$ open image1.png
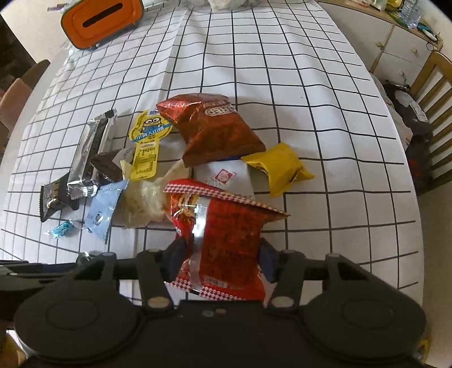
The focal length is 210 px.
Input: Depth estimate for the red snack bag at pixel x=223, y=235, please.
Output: about 13.2 cm
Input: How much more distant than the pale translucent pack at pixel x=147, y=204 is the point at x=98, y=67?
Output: about 14.0 cm
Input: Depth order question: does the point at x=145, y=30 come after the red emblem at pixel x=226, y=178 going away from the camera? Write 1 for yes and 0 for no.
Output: 1
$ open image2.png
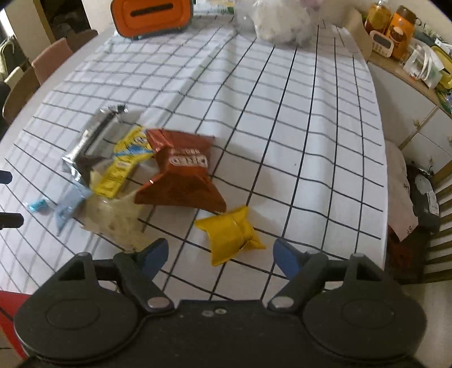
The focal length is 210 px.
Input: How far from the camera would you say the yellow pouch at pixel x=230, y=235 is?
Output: about 18.6 cm
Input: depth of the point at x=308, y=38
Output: about 34.7 cm
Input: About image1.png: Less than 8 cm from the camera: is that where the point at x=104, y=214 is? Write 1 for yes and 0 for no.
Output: 0
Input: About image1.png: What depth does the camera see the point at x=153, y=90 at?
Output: about 26.6 cm
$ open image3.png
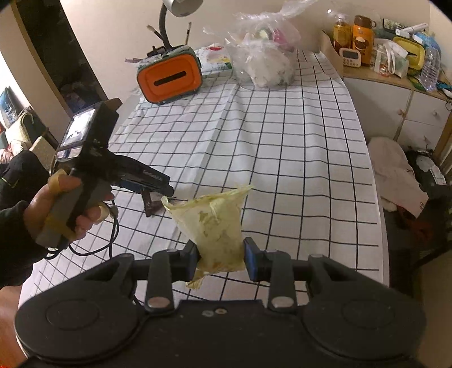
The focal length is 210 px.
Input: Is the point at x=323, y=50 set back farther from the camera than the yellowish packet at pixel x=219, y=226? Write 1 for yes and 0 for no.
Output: 1
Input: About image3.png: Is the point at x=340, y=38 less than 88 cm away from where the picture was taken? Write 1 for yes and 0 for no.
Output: 1
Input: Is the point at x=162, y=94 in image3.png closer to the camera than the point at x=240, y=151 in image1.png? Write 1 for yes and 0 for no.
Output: 0
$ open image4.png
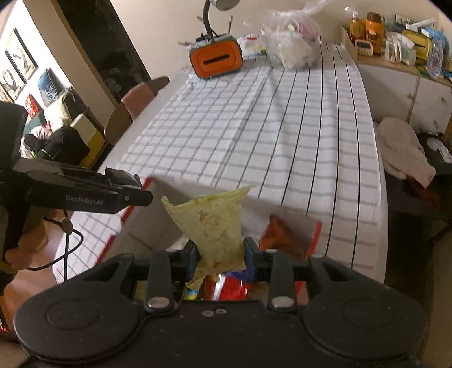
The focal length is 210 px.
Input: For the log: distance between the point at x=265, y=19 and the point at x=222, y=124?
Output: about 45.8 cm
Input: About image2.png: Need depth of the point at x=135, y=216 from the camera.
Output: about 19.3 cm
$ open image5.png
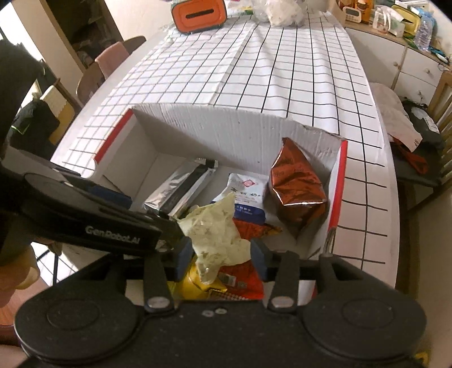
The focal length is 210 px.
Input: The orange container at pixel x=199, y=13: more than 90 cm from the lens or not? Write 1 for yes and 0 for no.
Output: 0
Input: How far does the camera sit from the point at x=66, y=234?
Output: about 7.5 cm
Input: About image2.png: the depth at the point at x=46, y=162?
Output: about 24.9 cm
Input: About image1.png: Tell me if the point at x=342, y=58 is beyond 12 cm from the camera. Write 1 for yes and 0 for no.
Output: 1
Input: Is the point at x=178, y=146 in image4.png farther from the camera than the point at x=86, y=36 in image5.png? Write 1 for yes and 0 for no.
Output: 0
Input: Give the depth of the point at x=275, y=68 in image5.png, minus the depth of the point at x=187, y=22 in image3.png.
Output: -29.2 cm
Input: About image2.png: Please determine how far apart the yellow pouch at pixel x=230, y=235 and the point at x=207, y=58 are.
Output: about 31.7 cm
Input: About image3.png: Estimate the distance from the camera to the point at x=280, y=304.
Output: about 5.6 cm
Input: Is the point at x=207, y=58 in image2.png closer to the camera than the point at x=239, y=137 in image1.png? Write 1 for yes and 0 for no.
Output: 0
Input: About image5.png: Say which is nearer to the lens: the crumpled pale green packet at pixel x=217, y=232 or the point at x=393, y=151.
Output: the crumpled pale green packet at pixel x=217, y=232
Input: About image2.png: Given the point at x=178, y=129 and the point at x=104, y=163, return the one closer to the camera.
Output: the point at x=104, y=163
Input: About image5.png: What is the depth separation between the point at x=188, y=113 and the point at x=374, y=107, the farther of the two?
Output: about 7.5 cm
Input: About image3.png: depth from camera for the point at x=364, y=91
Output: about 51.4 cm
